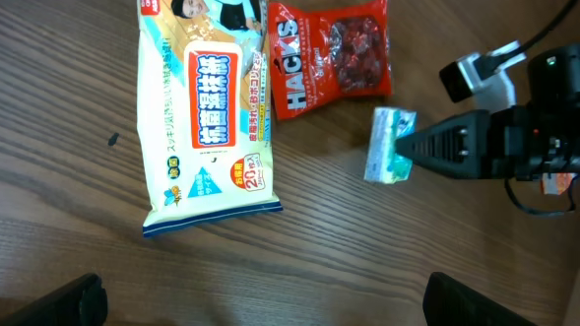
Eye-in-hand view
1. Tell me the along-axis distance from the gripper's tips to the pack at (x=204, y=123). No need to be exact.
Looks like 206 millimetres.
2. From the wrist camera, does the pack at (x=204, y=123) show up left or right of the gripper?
Left, that's it.
